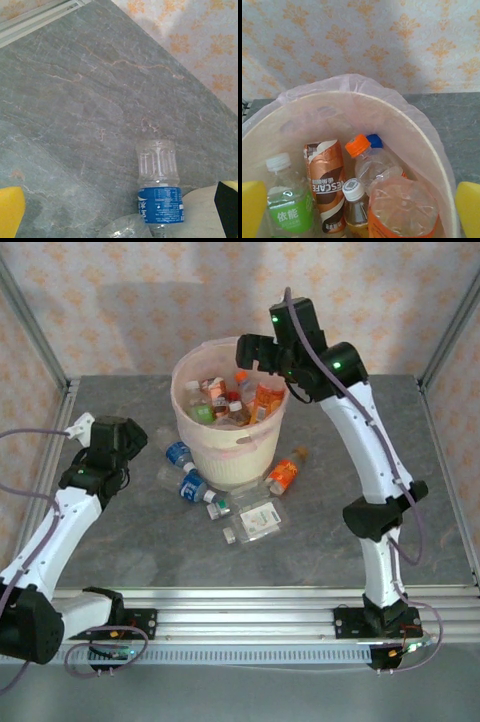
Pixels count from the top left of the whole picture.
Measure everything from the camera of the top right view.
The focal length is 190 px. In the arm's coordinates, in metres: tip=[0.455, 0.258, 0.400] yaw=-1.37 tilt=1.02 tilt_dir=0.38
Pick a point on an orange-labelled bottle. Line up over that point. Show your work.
Orange-labelled bottle: at (403, 210)
Spot straight below the gripper: (390, 209)
Offset right in the picture: about 0.011 m
Offset up in the picture: about -0.001 m
Picture right, in the arm's axes = (cos(yaw), sin(yaw)) = (cos(-1.37), sin(-1.37)) = (0.199, -0.980)
Picture up, in the arm's axes = (-sin(yaw), cos(yaw)) = (0.980, 0.199)
Move = offset right * picture right + offset up * picture up = 0.011 * (0.199, -0.980) + (-0.001) * (0.980, 0.199) = (0.001, -0.011) m
New position = tip + move = (0.455, 0.258) + (0.001, -0.011) = (0.456, 0.247) m
Length of the move = sqrt(0.001^2 + (-0.011)^2) = 0.011 m
Lined up before moving (within 0.02 m)? 0.011 < 0.02, so yes
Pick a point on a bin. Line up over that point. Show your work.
Bin: at (348, 106)
Spot straight below the gripper: (390, 209)
Offset right in the picture: about -0.045 m
Offset up in the picture: about 0.123 m
Picture right, in the arm's axes = (cos(yaw), sin(yaw)) = (cos(-1.37), sin(-1.37)) = (0.199, -0.980)
Picture up, in the arm's axes = (-sin(yaw), cos(yaw)) = (0.980, 0.199)
Move = offset right * picture right + offset up * picture up = -0.045 * (0.199, -0.980) + 0.123 * (0.980, 0.199) = (0.112, 0.069) m
New position = tip + move = (0.455, 0.258) + (0.112, 0.069) = (0.567, 0.327) m
Length of the move = sqrt(0.112^2 + 0.069^2) = 0.132 m
Lined up before moving (within 0.02 m)? 0.132 >= 0.02, so no
